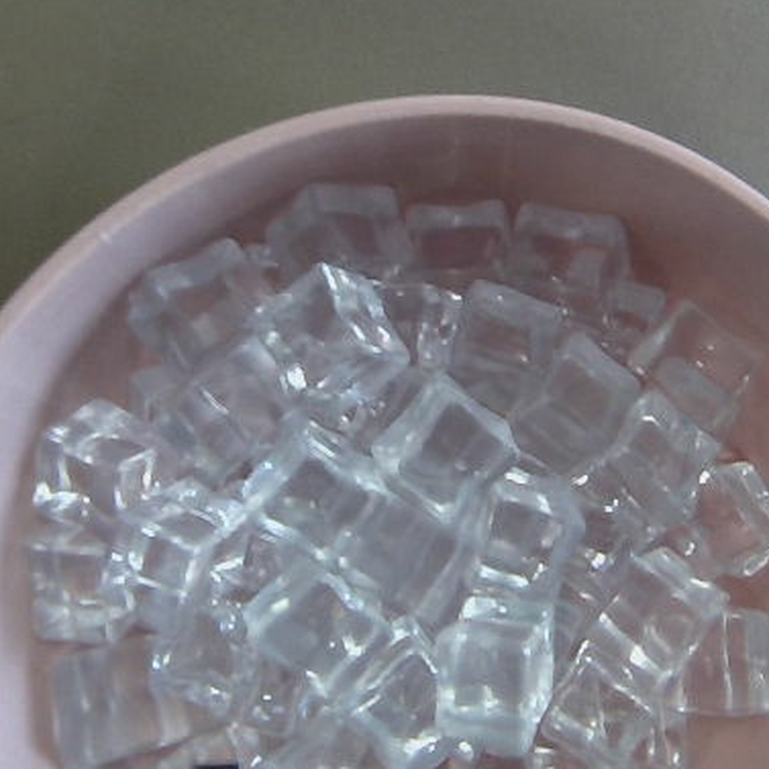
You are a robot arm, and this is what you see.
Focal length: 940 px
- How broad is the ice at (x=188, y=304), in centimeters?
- 2.0 cm
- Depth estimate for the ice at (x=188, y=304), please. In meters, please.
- 0.205 m
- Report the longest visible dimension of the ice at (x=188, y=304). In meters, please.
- 0.029 m
